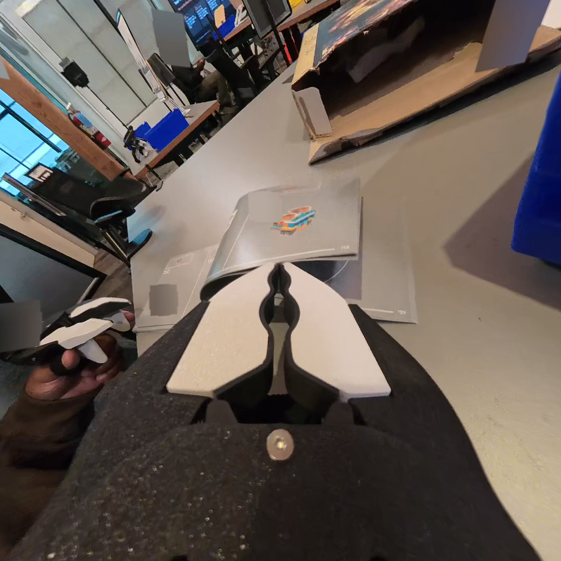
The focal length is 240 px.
Q1. Depth estimate for the black office chair at (118, 209), please. Report lengths in centimeters. Leave out the unit.
A1. 49.3

Q2. Depth estimate for the point at (208, 106), please. Report lengths in centimeters. Leave out the unit.
A2. 160.5

Q3. Depth estimate for the point at (474, 312), please. Report lengths in centimeters. Leave out the unit.
A3. 14.3

Q4. Depth estimate for the point at (132, 221), please. Report lengths in centimeters. Leave out the unit.
A4. 62.0

